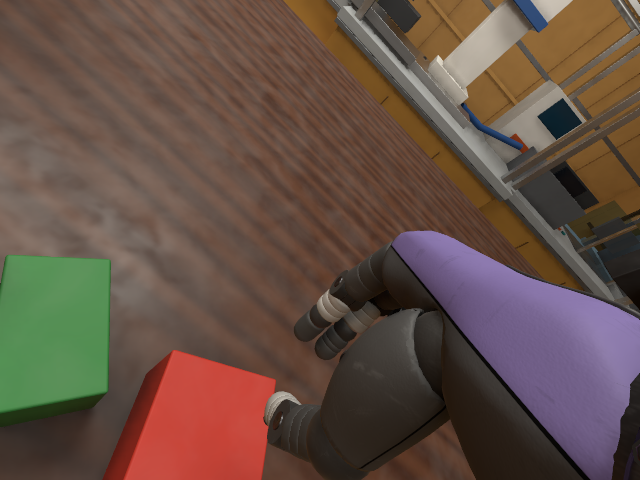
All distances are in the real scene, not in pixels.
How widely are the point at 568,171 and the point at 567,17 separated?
421.9 centimetres

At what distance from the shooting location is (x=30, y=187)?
0.295 metres

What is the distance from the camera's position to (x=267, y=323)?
1.242 feet

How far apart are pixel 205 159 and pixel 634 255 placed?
73.9cm

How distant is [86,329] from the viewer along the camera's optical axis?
0.217 metres

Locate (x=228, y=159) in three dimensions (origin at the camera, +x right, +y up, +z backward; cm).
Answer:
(-14.1, 12.4, -48.4)

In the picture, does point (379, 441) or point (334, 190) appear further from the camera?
point (334, 190)

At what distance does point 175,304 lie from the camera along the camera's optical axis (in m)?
0.323

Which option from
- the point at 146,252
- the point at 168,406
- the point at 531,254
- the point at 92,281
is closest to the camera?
the point at 168,406

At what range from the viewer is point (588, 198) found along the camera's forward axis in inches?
78.87

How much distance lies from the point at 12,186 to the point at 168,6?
503 millimetres

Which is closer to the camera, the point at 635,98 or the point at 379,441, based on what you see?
the point at 379,441

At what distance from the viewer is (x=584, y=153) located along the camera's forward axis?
5.321 m

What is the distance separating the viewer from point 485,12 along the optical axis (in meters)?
4.713

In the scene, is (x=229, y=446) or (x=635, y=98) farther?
(x=635, y=98)

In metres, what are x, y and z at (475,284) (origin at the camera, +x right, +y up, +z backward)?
(0.037, -0.011, -0.075)

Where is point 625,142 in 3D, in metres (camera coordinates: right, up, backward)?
(4.922, 1.571, -5.053)

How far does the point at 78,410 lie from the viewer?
9.23 inches

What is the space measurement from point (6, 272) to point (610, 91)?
6884 mm

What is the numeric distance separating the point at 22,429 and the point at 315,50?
1.080m

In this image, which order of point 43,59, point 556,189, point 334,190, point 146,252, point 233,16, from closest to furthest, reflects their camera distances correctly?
point 146,252 → point 43,59 → point 334,190 → point 233,16 → point 556,189

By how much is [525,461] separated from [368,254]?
545mm

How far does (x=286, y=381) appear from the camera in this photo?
14.00 inches
